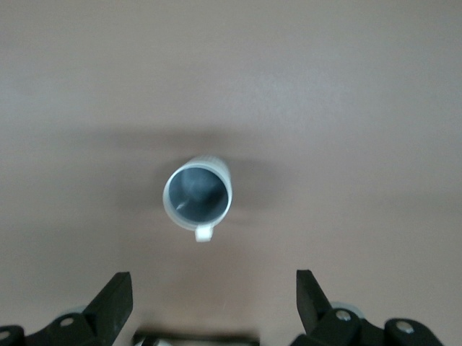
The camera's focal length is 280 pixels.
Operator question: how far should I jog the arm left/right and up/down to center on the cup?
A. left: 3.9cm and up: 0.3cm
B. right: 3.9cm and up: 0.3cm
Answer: A
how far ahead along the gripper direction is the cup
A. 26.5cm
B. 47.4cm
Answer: A
